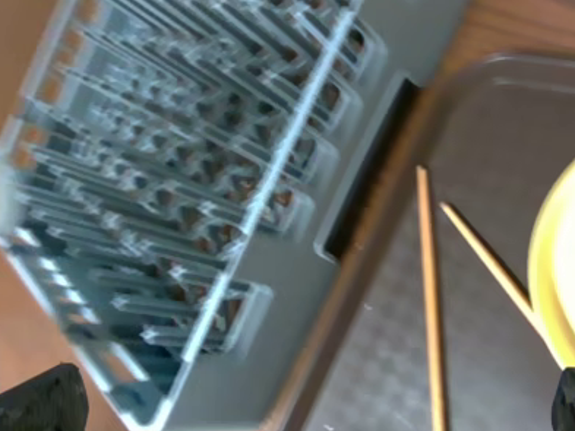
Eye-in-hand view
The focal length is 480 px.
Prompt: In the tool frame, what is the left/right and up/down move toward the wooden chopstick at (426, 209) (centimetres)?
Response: right 7.9cm; down 5.4cm

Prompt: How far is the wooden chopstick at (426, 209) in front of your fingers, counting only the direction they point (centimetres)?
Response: 24.5cm

